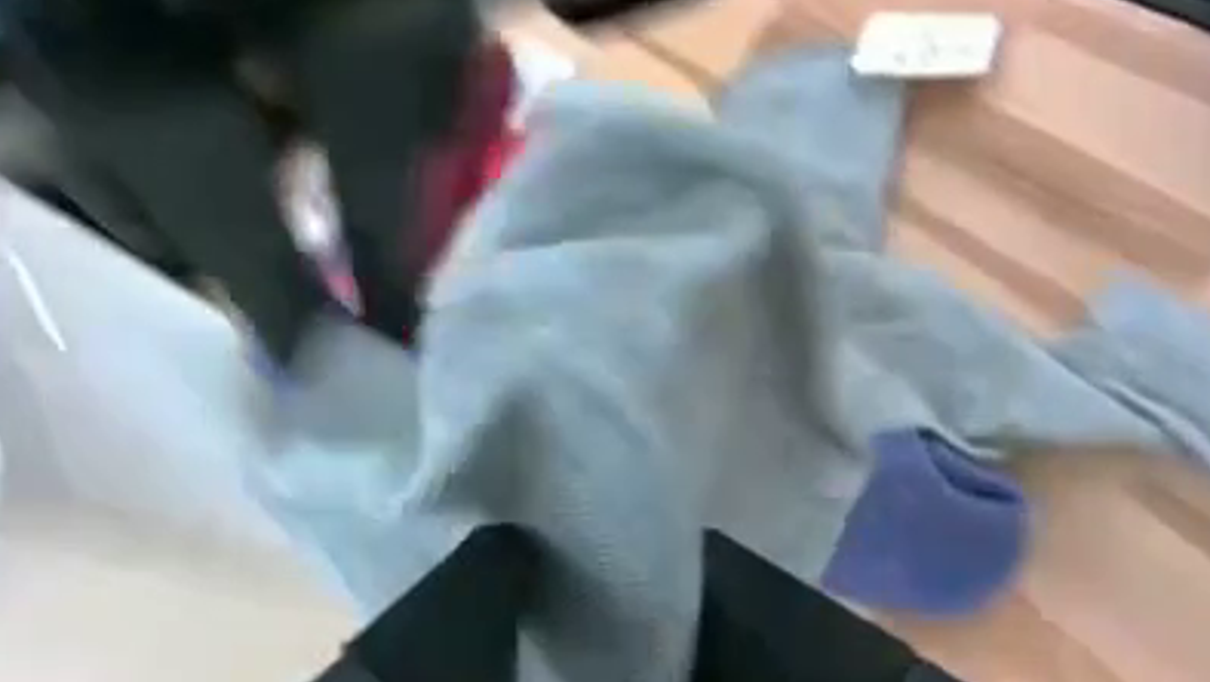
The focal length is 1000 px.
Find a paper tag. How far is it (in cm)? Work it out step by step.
Pixel: (919, 47)
Opposite edges: (858, 46), (996, 46)
Size in the image = 996 - 858 = 138 px
Real size ≈ 5.0 cm
Distance from the camera = focal length * real size / size in the image = 1000 * 5.0 / 138 = 36.2 cm
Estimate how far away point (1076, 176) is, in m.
0.346
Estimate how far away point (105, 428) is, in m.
0.330
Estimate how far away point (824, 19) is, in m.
0.425
